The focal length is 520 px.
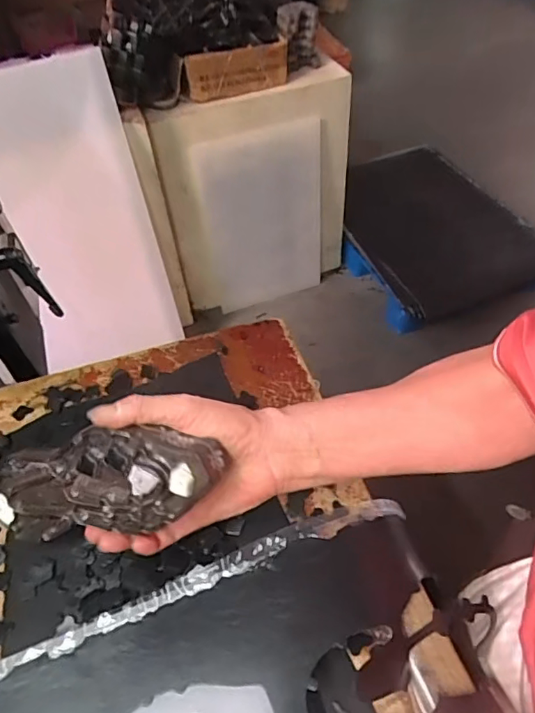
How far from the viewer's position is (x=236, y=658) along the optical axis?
0.348 m

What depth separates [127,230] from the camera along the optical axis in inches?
60.80

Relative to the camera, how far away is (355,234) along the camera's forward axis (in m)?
1.771

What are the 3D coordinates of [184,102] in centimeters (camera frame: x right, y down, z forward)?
(-23.0, -70.6, 143.2)

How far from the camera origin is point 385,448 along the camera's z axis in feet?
1.250

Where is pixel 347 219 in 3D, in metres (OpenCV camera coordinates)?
(0.273, -0.468, 1.765)

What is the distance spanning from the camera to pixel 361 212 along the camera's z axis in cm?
172.8

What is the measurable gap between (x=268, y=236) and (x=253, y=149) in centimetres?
31.7

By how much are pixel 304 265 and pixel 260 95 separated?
62.5 centimetres

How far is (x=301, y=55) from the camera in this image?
1497 mm

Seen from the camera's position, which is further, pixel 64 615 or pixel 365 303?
pixel 365 303

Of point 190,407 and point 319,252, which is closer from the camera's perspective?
point 190,407

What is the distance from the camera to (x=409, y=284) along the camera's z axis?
1.635m

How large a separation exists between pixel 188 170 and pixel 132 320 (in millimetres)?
498

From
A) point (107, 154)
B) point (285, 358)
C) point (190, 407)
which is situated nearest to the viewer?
point (190, 407)

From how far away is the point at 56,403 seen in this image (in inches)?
20.65

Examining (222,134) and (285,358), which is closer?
(285,358)

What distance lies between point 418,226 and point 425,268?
163 millimetres

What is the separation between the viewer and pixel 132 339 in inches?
65.20

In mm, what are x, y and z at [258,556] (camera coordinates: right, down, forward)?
(-6, 151, 390)

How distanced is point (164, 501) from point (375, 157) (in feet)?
6.857

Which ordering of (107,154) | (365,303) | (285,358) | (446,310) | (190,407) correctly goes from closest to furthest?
(190,407) < (285,358) < (107,154) < (446,310) < (365,303)

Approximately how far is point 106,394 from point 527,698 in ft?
1.423
